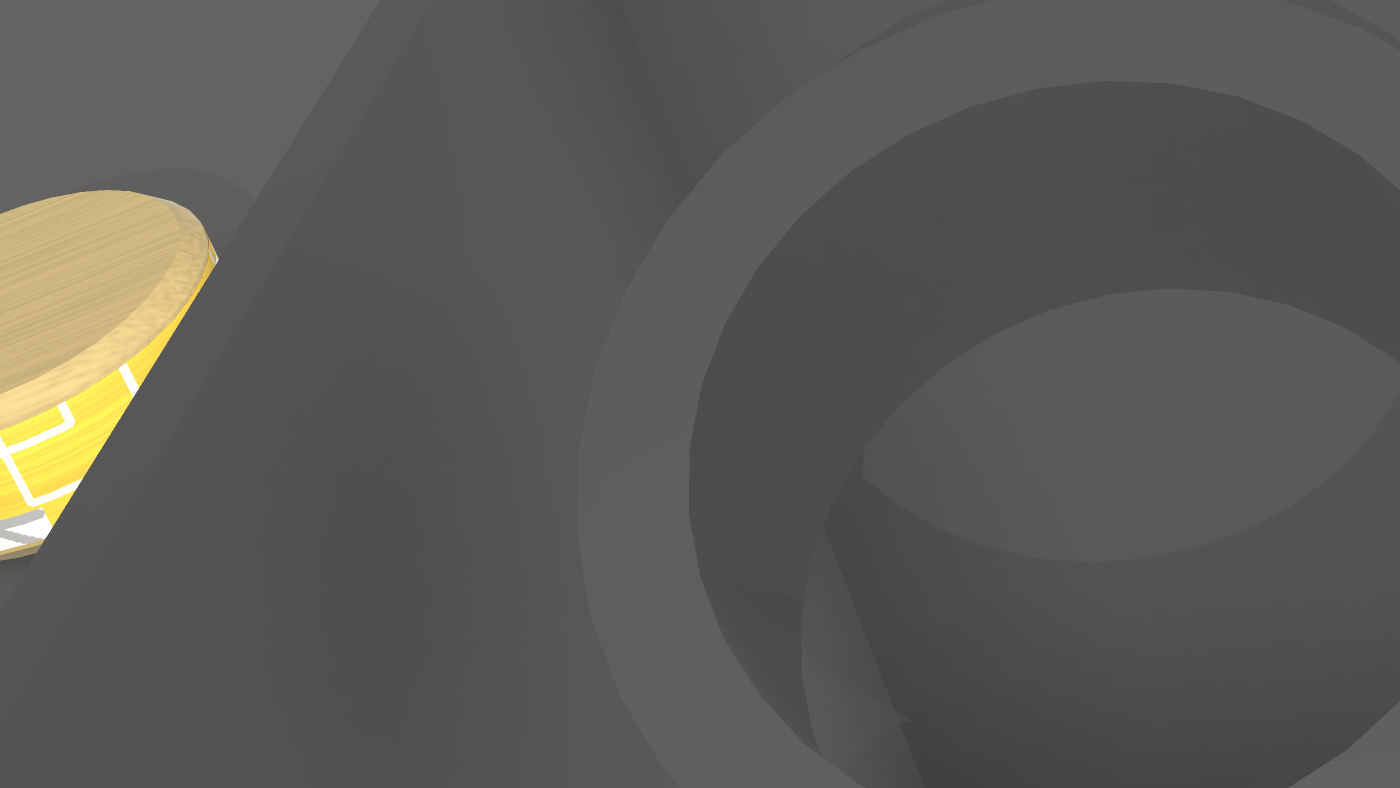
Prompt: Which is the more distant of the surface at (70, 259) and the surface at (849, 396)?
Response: surface at (70, 259)

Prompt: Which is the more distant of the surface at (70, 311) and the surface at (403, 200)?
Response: surface at (70, 311)

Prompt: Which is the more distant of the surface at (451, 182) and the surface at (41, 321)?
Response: surface at (41, 321)

